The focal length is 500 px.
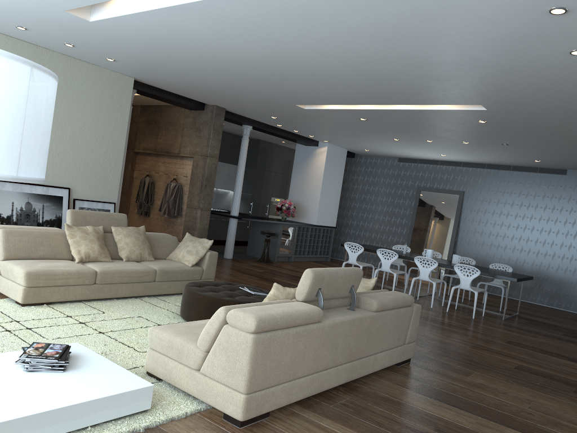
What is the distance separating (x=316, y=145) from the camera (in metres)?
12.5

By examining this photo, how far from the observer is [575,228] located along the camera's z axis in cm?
1061

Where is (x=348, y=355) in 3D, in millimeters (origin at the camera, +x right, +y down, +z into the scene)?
(477, 1105, 3974)

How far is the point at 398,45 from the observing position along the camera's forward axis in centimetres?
462

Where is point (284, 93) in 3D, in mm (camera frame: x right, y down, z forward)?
(-63, -1830, 7463)

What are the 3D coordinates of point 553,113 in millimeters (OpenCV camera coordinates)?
(3309, -1286, 6250)

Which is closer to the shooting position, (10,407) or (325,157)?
(10,407)

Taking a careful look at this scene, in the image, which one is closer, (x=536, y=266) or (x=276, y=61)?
(x=276, y=61)

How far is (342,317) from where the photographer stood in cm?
391

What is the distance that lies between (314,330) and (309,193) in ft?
30.4

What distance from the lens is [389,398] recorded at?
396cm

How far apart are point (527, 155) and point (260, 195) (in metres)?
7.01

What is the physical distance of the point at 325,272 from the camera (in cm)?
386

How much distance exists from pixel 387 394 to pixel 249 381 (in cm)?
150

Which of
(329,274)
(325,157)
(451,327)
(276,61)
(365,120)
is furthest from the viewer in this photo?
(325,157)

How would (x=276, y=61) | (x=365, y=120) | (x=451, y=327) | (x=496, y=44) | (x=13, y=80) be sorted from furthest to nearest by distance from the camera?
1. (x=365, y=120)
2. (x=451, y=327)
3. (x=276, y=61)
4. (x=496, y=44)
5. (x=13, y=80)

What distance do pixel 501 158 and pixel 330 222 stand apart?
173 inches

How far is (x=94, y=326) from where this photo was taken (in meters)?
4.60

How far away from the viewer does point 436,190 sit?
1249 cm

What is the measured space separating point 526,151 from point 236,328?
8018 mm

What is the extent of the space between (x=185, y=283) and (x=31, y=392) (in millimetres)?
3732

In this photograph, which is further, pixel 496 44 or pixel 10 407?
pixel 496 44

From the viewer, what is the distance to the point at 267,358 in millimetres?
3155
